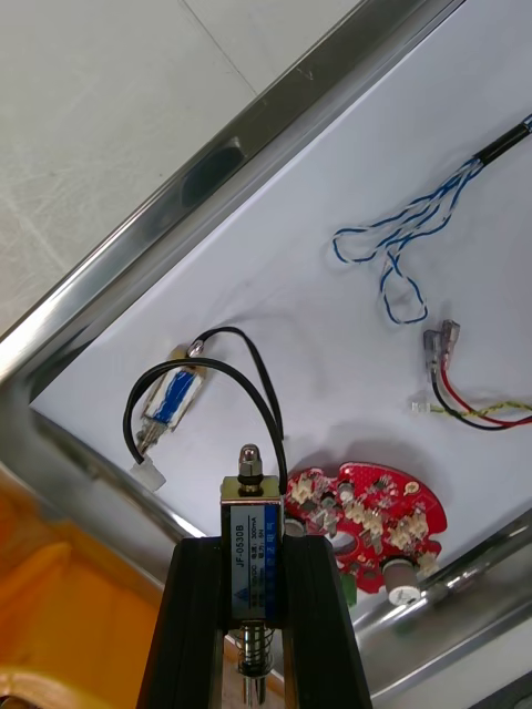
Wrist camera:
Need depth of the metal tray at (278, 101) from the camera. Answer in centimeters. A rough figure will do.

13 centimeters from the camera.

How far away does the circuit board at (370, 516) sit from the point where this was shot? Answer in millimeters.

203 millimeters or so.

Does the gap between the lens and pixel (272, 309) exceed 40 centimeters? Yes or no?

No.

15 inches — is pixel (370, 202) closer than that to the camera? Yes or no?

Yes.

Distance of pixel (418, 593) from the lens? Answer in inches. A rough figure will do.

The camera is 8 inches from pixel (418, 593).

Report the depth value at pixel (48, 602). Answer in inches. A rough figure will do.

The camera is 7 inches from pixel (48, 602).

